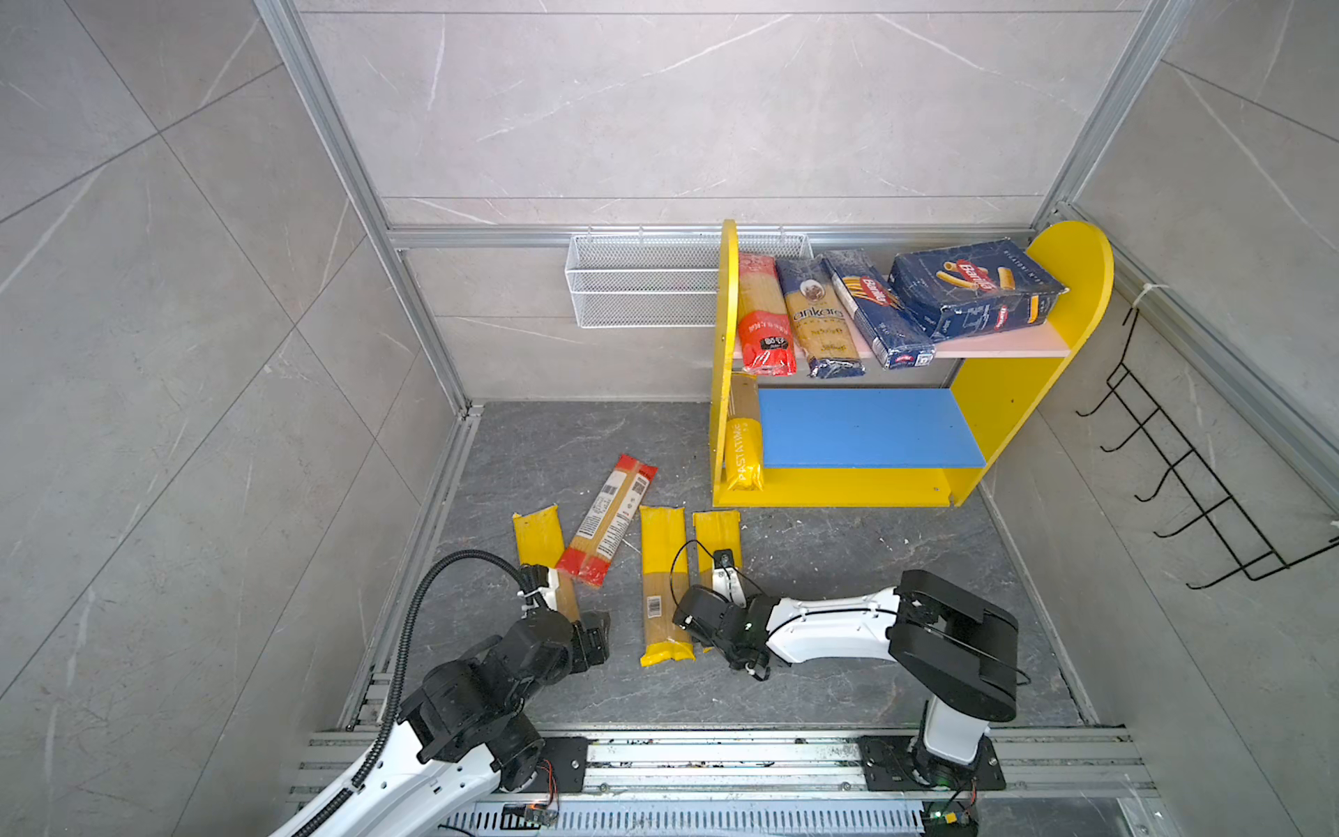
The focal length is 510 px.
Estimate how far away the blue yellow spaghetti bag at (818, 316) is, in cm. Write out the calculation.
True span: about 8.2 cm
Edge pixels: (792, 325), (843, 308)
Span in the image = sqrt((843 - 792)^2 + (325 - 308)^2) = 54 px
Distance = focal length * true span / span in the image = 510 * 8.2 / 54 = 77.4 cm
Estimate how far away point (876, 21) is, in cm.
70.8
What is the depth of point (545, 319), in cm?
108.7
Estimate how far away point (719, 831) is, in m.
0.71
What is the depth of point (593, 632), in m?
0.67
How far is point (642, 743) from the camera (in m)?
0.78
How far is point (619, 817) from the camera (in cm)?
71.3
